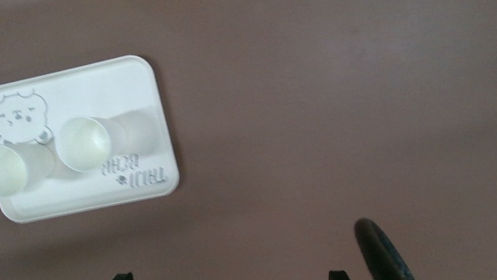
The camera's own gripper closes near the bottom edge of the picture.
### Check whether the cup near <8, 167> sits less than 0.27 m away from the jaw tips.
No

